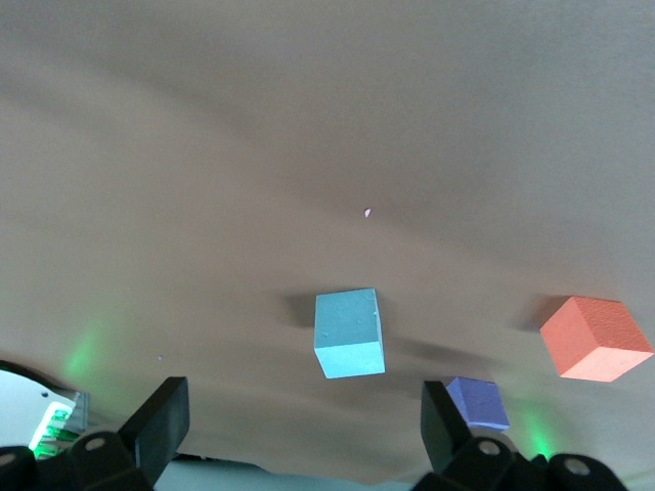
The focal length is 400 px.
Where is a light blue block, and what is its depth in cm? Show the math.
Pixel: (349, 332)
Opposite edges: (343, 291), (352, 377)
Size in pixels = sqrt((352 - 343)**2 + (377 - 291)**2) = 86 px
Actual size ~ 8.4 cm
Distance = focal length * actual size / size in pixels = 400 * 8.4 / 86 = 39.1 cm
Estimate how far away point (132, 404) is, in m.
0.58
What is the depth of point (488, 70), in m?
0.24
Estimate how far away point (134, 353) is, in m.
0.47
